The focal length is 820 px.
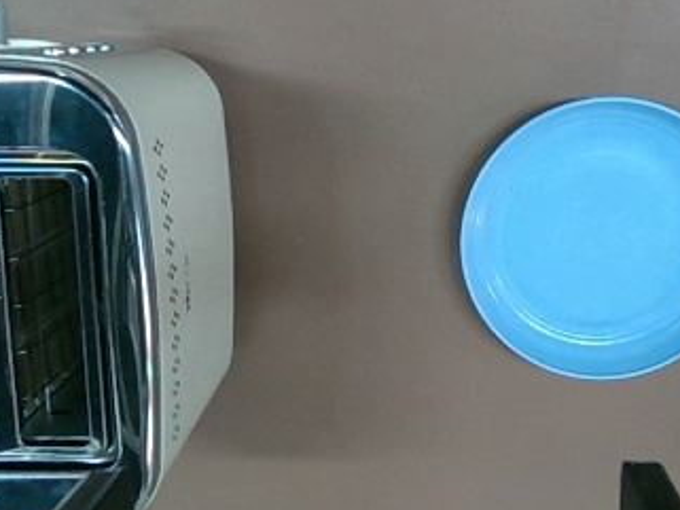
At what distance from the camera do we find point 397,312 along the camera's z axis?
597mm

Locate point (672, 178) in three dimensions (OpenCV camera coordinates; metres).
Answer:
(0.228, -0.052, 0.539)

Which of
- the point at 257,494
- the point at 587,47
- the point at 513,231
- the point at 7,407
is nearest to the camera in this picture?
the point at 7,407

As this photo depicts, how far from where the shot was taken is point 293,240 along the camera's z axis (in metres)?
0.589

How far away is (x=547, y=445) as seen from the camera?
0.615 meters

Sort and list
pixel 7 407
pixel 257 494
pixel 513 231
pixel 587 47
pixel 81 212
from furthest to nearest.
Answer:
1. pixel 257 494
2. pixel 513 231
3. pixel 587 47
4. pixel 7 407
5. pixel 81 212

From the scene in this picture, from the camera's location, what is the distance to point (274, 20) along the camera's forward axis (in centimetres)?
54.6

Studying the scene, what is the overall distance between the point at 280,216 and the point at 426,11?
0.175 meters

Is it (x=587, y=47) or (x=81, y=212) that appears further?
(x=587, y=47)

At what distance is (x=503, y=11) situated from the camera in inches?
20.79

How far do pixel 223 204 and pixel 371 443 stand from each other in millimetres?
215

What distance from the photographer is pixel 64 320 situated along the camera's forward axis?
1.492 ft

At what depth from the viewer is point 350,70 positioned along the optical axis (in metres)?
0.551

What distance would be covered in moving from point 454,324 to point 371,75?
188mm

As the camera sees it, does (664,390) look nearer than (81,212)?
No

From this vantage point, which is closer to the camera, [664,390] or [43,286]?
[43,286]

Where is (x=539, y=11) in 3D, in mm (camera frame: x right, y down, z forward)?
(133, -163, 525)

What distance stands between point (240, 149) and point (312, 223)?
0.072m

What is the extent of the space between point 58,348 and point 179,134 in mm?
129

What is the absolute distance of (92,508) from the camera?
0.143 m

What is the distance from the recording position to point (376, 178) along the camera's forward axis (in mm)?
570

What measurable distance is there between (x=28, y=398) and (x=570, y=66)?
381mm

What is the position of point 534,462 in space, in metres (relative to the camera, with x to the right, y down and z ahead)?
(0.147, 0.155, 0.620)
